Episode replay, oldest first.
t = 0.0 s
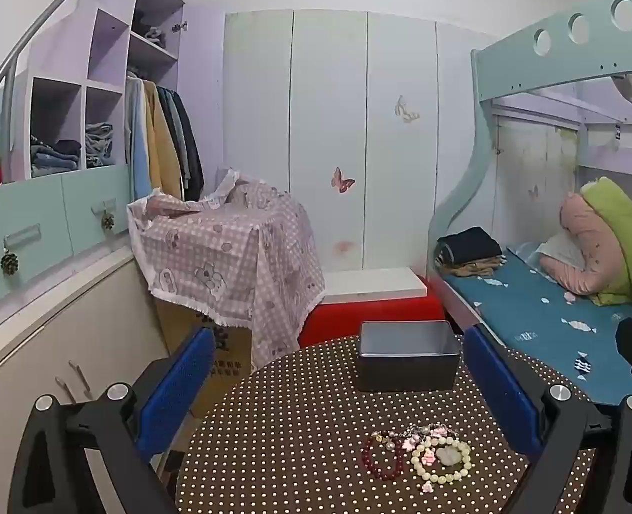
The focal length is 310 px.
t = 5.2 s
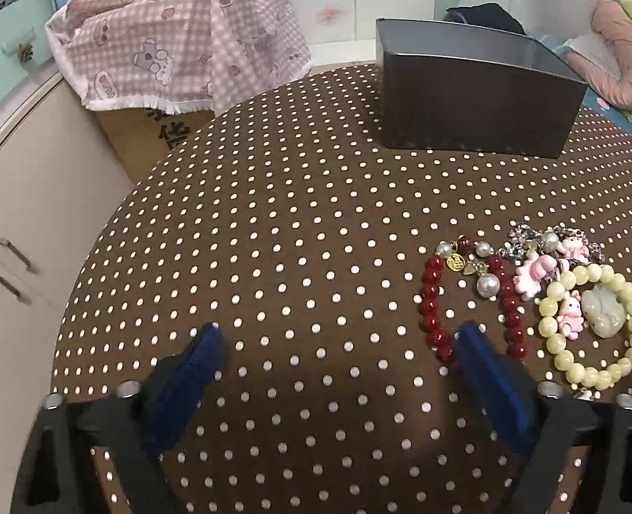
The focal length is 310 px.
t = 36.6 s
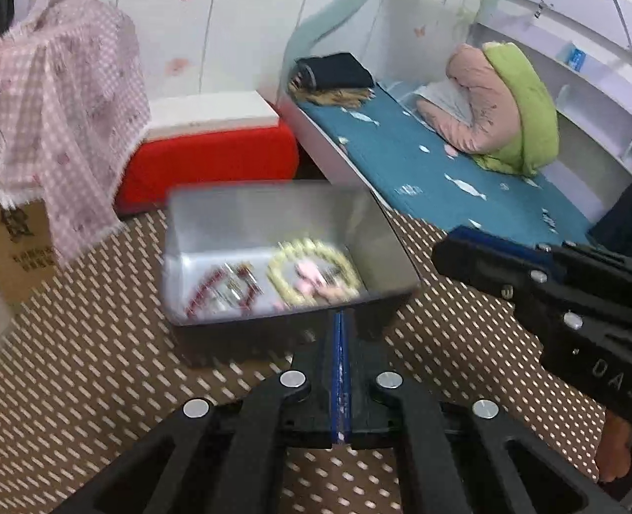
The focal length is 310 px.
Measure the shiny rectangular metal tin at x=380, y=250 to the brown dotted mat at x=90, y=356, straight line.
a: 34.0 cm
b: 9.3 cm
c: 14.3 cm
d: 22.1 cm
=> d
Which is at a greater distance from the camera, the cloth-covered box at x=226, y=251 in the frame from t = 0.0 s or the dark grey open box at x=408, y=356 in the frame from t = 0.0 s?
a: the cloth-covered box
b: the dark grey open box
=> a
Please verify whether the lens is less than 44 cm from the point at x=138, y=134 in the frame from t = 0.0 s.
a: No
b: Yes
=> a
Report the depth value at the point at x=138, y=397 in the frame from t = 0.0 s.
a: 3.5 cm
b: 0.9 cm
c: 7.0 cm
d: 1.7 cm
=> c
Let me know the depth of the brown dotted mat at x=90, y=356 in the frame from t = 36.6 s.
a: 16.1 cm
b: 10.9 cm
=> a
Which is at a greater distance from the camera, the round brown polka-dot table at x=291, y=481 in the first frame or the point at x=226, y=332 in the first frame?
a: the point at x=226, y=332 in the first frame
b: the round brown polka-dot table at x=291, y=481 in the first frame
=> a
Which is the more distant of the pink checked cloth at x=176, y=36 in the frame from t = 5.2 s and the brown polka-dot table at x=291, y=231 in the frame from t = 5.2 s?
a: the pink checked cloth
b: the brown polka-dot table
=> a
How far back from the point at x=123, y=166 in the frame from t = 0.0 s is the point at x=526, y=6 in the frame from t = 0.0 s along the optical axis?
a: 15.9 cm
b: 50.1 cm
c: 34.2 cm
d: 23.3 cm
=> d
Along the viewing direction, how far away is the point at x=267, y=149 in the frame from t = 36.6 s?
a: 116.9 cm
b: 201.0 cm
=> a
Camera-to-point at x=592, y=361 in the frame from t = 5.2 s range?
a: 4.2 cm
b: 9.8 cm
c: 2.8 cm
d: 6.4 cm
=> b
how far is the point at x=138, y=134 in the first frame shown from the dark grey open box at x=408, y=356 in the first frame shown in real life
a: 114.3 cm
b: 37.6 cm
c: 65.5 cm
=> a
